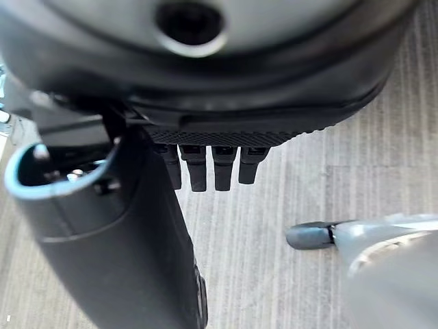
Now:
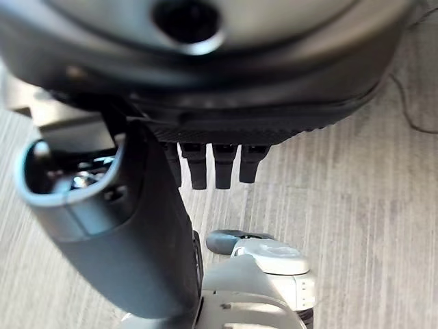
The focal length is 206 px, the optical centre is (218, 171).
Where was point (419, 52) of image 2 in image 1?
out of view
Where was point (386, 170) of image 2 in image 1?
out of view
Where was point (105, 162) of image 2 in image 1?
moved
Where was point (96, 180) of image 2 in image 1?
moved
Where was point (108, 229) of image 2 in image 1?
moved
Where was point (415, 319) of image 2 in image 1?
out of view
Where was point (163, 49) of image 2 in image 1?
moved
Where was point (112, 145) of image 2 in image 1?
moved
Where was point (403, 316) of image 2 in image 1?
out of view
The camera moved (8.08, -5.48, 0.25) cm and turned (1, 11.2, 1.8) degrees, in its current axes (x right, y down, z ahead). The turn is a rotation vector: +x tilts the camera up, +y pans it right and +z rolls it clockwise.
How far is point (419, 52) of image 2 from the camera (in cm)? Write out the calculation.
Same point in image 1: out of view, so can't triangulate
Depth ≈ 63.7 cm
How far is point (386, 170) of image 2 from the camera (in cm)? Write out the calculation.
Same point in image 1: out of view, so can't triangulate
Depth ≈ 60.6 cm
